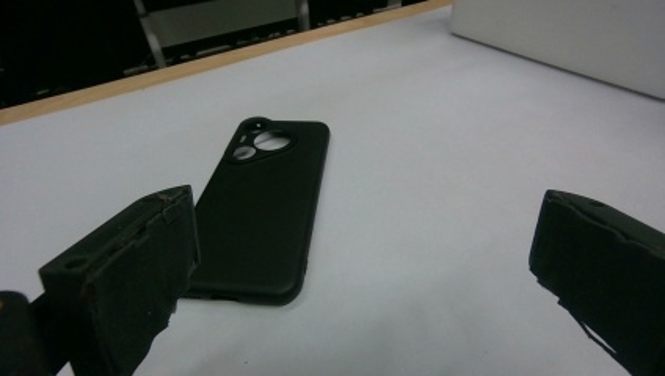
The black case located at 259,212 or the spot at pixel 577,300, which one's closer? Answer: the spot at pixel 577,300
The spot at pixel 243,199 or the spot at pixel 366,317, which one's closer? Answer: the spot at pixel 366,317
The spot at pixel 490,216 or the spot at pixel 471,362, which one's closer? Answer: the spot at pixel 471,362
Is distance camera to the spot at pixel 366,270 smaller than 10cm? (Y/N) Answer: N
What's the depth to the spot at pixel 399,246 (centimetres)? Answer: roughly 19.9cm
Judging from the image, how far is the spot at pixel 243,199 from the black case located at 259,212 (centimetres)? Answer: roughly 1.6cm
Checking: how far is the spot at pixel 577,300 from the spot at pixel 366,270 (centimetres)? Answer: roughly 11.9cm
